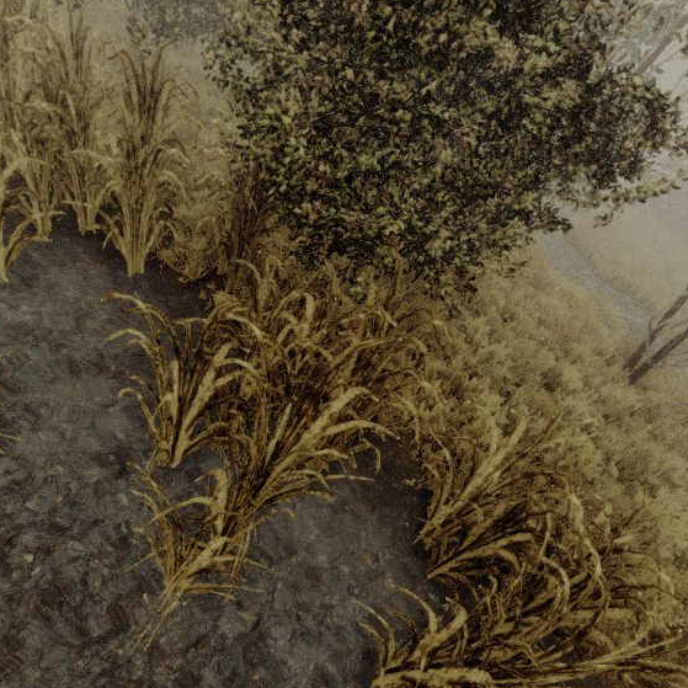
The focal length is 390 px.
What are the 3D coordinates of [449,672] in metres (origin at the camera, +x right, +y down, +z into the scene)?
(0.51, 1.58, 1.91)

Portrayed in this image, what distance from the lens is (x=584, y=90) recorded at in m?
2.99

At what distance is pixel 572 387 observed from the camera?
17.5ft

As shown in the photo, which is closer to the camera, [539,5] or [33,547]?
[539,5]

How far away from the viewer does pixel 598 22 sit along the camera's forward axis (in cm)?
332

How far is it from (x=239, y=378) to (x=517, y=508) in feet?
6.61

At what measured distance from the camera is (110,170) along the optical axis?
11.7 feet

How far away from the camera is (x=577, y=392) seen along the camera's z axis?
592cm

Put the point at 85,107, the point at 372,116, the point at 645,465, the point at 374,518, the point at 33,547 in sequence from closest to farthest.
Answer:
the point at 33,547
the point at 372,116
the point at 374,518
the point at 85,107
the point at 645,465

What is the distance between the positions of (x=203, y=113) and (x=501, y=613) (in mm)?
8993

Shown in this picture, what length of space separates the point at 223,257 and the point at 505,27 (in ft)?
10.5

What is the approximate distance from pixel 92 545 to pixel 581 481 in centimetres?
458

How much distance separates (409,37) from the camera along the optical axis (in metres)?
2.83

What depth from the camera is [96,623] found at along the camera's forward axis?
94.4 inches

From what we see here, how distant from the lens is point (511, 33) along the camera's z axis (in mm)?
2649

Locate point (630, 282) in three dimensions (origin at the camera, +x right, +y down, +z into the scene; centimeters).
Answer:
(849, -182, 1132)

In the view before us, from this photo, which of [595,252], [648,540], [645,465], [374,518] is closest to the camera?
[374,518]

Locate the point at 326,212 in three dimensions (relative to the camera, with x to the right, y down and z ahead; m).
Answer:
(-0.16, -1.27, 3.79)

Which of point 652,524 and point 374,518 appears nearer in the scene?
point 374,518

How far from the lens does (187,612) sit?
2580mm

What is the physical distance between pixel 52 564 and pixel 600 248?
15.0 meters

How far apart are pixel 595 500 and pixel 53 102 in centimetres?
676
